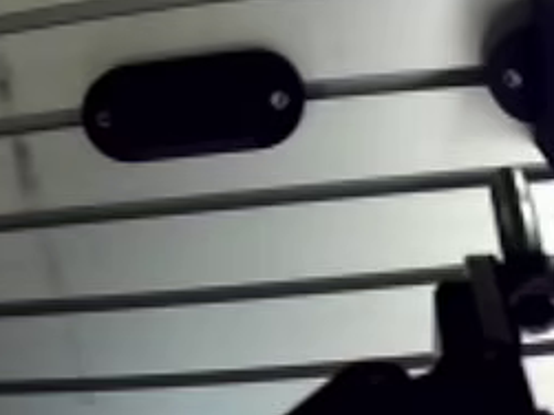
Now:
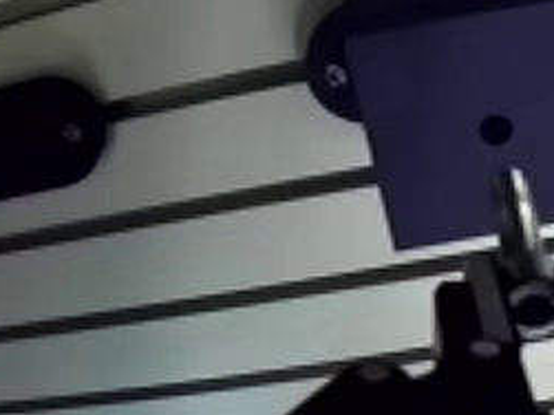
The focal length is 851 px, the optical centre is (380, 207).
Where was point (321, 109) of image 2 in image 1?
[497, 109]
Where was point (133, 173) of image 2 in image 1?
[316, 149]
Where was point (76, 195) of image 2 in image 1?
[257, 164]
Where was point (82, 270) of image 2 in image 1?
[239, 240]
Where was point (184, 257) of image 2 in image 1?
[338, 235]
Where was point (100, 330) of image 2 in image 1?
[238, 303]
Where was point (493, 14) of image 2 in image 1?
out of view
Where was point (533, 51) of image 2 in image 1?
out of view
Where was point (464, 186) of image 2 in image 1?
out of view
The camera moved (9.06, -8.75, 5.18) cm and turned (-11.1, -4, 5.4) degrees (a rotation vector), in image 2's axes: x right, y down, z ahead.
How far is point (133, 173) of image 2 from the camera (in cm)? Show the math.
In image 1: (316, 149)
Lens distortion: too large to triangulate
Depth ≈ 33.4 cm
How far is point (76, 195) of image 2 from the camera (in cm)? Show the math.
In image 1: (257, 164)
Lens distortion: too large to triangulate
Depth ≈ 33.9 cm
